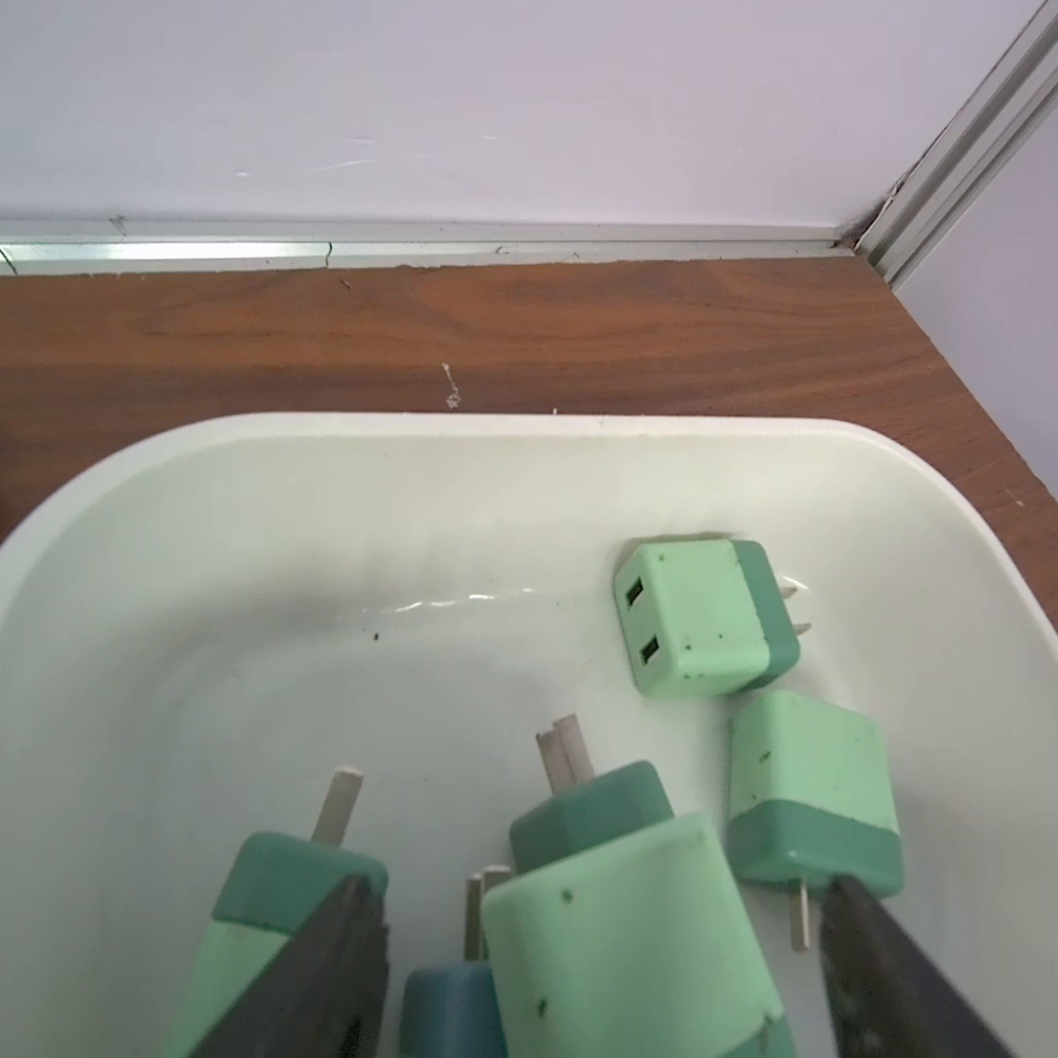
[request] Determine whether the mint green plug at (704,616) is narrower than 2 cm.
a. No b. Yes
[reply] a. No
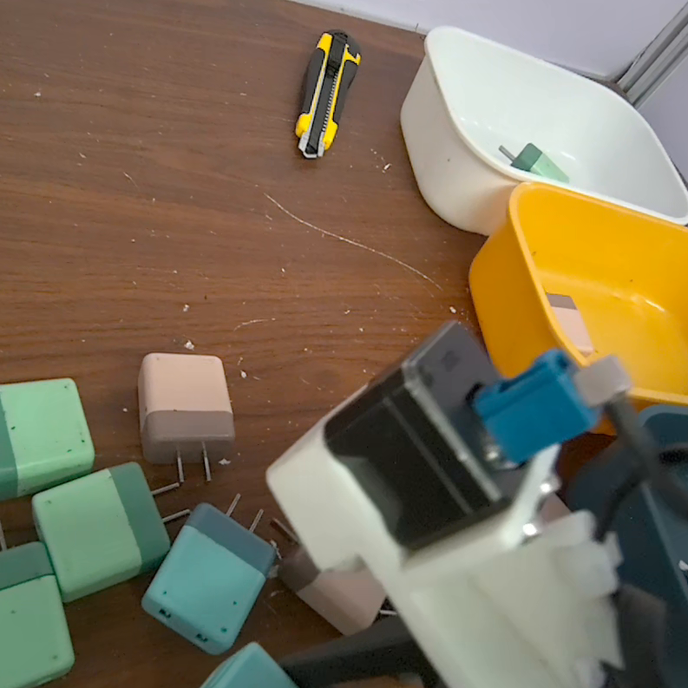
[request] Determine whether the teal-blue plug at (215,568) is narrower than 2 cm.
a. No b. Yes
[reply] a. No
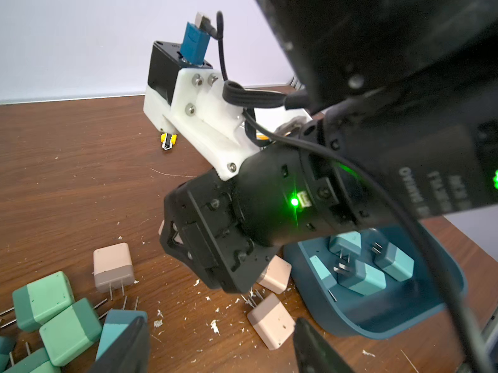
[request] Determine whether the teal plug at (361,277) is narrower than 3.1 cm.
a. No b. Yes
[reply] a. No
